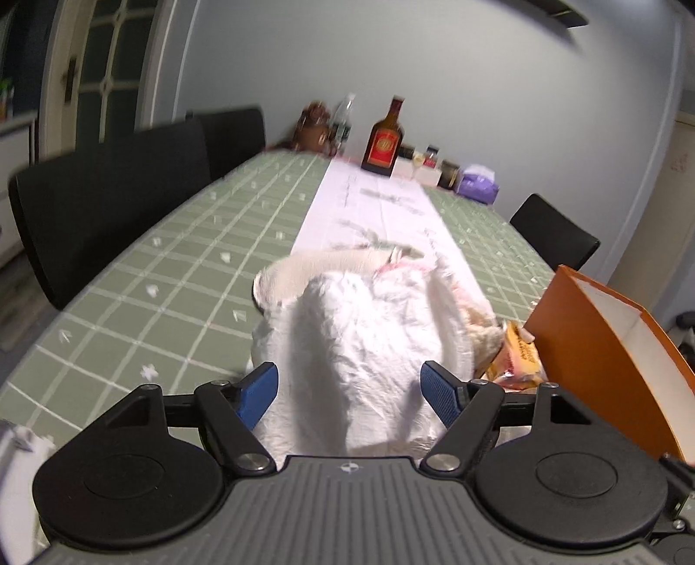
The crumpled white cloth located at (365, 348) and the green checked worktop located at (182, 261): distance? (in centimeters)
28.4
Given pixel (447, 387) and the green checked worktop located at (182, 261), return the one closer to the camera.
pixel (447, 387)
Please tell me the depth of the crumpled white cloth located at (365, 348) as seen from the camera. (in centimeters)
15.5
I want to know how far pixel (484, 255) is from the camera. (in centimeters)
62.1
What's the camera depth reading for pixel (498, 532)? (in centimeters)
3.8
